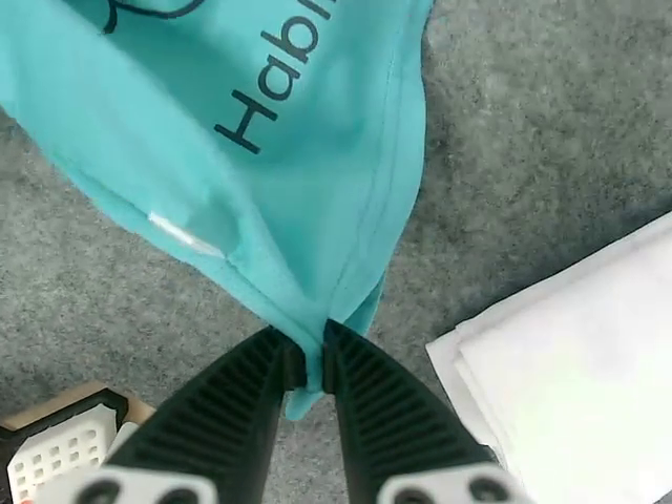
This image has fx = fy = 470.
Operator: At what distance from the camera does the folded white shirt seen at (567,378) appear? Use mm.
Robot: 231 millimetres
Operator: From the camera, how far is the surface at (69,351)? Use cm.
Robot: 24.6 centimetres
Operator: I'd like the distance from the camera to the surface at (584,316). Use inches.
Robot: 8.9 inches
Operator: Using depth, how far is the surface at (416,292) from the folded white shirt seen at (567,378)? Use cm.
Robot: 8.4 centimetres
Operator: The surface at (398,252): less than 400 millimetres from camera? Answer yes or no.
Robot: yes
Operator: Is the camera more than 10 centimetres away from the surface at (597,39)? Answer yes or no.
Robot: yes
